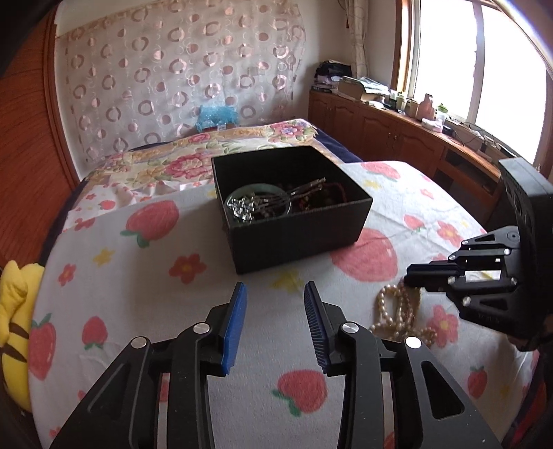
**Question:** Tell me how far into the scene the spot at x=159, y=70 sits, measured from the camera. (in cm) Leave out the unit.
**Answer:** 118.2

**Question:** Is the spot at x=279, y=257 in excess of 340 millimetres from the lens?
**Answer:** No

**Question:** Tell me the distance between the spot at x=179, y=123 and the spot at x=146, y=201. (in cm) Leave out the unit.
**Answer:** 181.2

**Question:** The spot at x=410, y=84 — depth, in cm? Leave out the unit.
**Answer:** 129.0

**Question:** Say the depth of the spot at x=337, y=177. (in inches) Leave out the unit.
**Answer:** 8.6

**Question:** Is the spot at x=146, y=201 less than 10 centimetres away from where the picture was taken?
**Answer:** No

